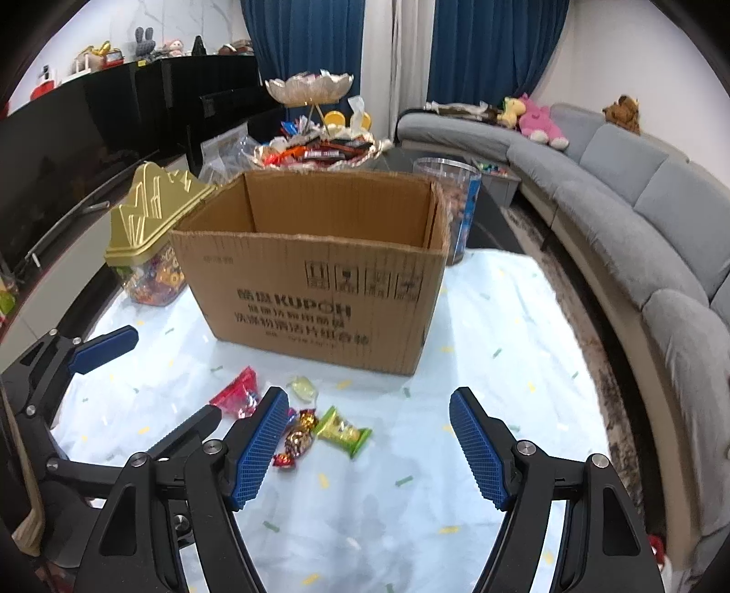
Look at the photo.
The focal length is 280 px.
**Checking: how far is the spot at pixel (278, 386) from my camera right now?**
The z-distance from the camera to the spot at pixel (278, 386) is 266 mm.

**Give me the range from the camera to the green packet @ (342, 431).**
The estimated depth of the green packet @ (342, 431) from the camera is 224 mm.

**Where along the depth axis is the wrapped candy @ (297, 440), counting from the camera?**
From where the picture was taken, the wrapped candy @ (297, 440) is about 212 mm away.

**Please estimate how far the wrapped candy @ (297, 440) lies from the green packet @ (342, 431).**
The vector from the wrapped candy @ (297, 440) to the green packet @ (342, 431) has a length of 40 mm.

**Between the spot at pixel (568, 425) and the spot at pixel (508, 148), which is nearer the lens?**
Between the spot at pixel (508, 148) and the spot at pixel (568, 425), the one that comes first in depth is the spot at pixel (568, 425).

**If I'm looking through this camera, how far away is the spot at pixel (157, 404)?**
The spot at pixel (157, 404) sits 234 mm from the camera.

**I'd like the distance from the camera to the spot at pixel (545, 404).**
The camera is separated from the spot at pixel (545, 404) by 250 mm.

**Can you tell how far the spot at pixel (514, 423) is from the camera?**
The depth of the spot at pixel (514, 423) is 237 mm.

